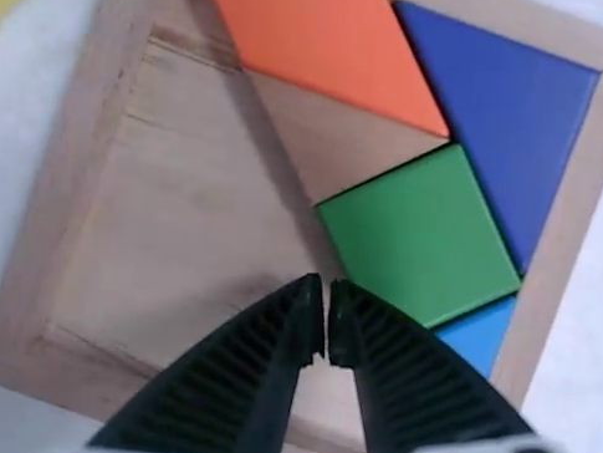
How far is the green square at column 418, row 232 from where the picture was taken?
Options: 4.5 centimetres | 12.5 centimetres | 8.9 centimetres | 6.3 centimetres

12.5 centimetres

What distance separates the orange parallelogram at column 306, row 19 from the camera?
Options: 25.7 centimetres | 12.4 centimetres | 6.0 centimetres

12.4 centimetres

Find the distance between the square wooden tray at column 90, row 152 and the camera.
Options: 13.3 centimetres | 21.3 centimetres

13.3 centimetres

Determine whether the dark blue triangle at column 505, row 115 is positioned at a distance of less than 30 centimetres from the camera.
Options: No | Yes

Yes

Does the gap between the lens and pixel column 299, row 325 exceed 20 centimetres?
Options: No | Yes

No

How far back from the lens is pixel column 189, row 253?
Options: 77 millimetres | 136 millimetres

136 millimetres

